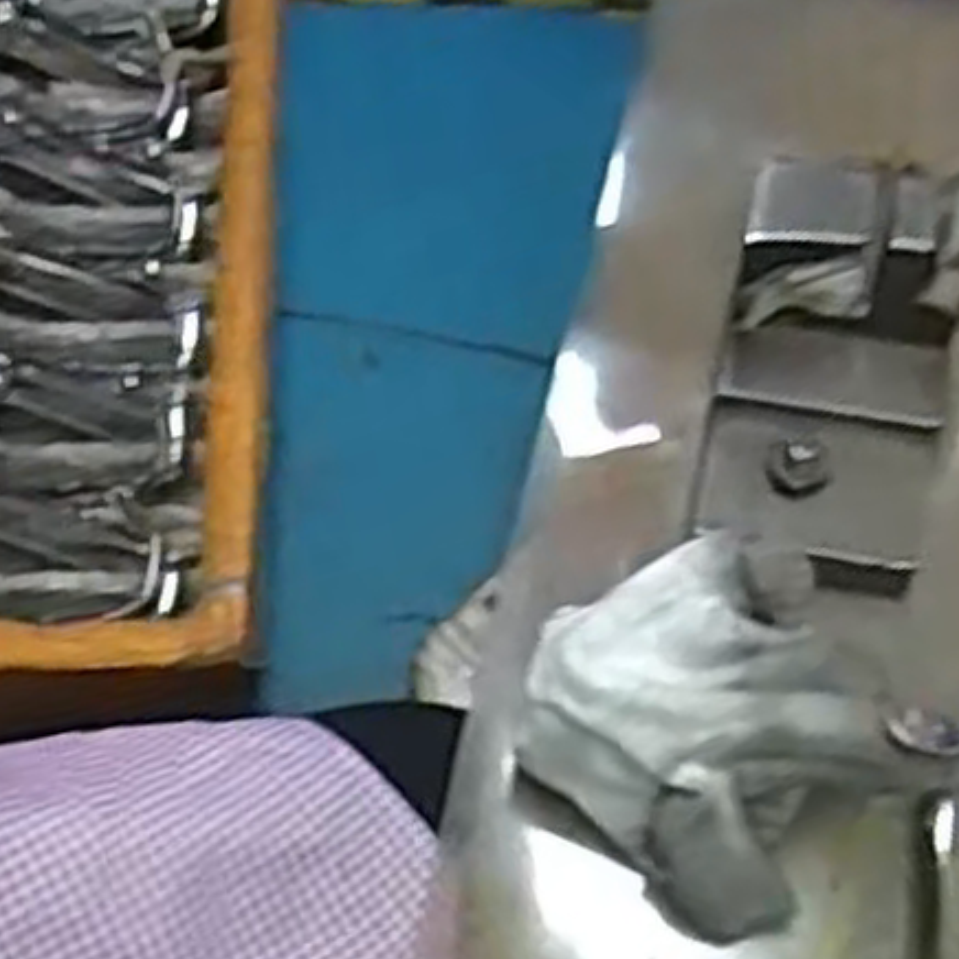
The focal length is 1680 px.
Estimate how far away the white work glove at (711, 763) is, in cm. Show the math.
Endpoints: (539, 629), (792, 918)
True size ≈ 9.7 cm
Apparent size = √((792 - 539)² + (918 - 629)²) = 384 px
Depth = focal length × true size / apparent size = 1680 × 9.7 / 384 = 42.4 cm
